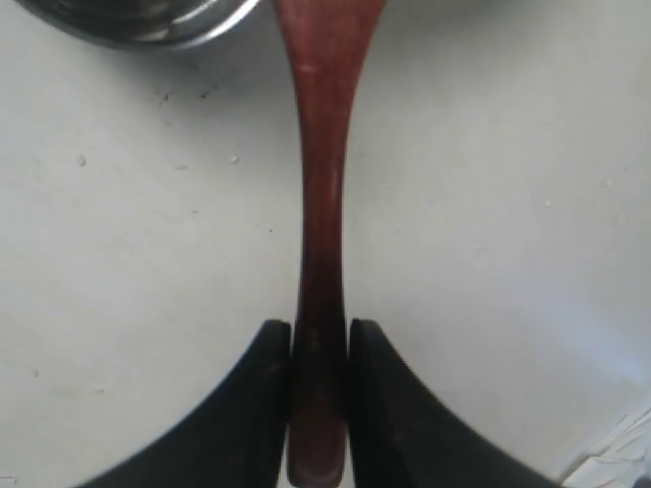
Is the spoon located at [322, 194] nearer to the point the photo was taken from than the spot at [191, 438]?
Answer: No.
Out of the spot at [223, 84] and the spot at [428, 174], which is closer in?
Answer: The spot at [223, 84].
Give me the depth of the spot at [127, 447]. (in cm) Say it as you would aloud.
Answer: Twenty-seven centimetres.
How far away does the spot at [366, 233] sit from the point where this was shot in cm? Say it as you would aloud.
Answer: Twenty-six centimetres.
